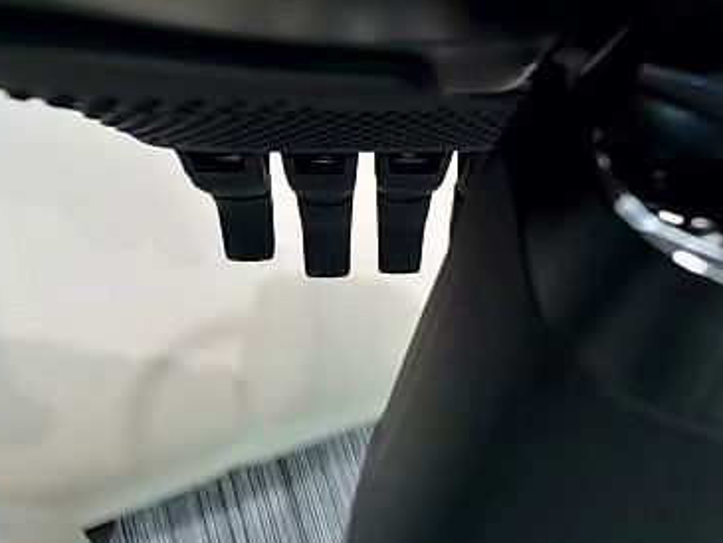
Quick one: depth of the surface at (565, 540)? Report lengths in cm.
6.7
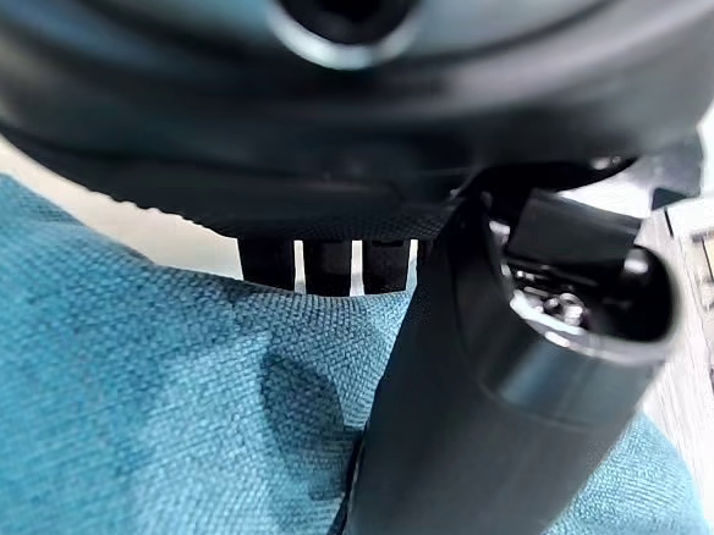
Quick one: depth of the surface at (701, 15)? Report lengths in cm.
4.1
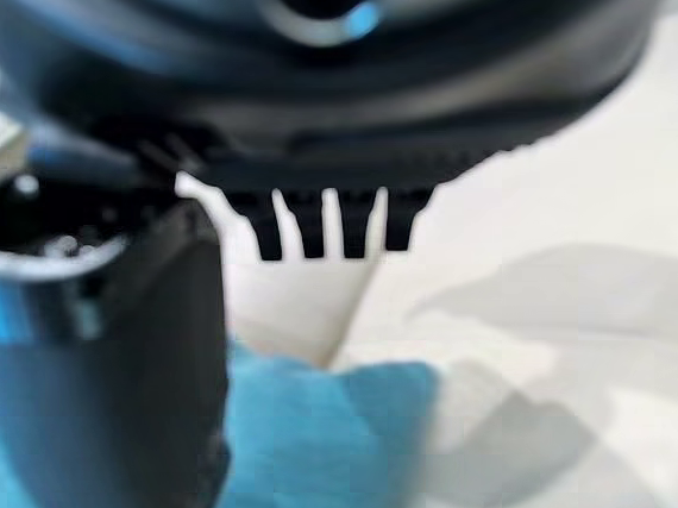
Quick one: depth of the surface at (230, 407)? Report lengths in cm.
17.9
